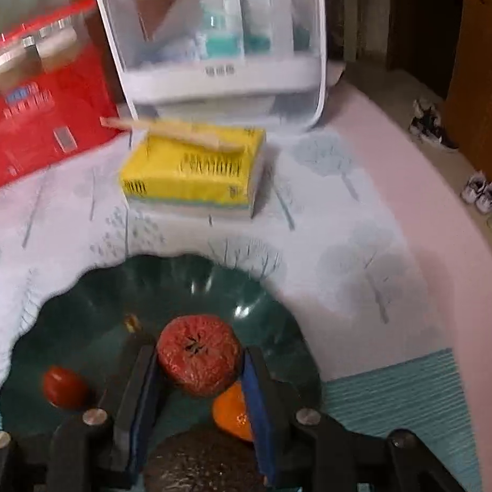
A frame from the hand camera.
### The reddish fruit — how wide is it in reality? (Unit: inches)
From the image, the width of the reddish fruit is estimated at 1.2 inches.

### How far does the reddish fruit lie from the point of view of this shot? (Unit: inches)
The camera sees the reddish fruit at a depth of 4.3 inches.

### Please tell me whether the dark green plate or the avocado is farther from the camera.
Measured from the camera, the farther of the dark green plate and the avocado is the dark green plate.

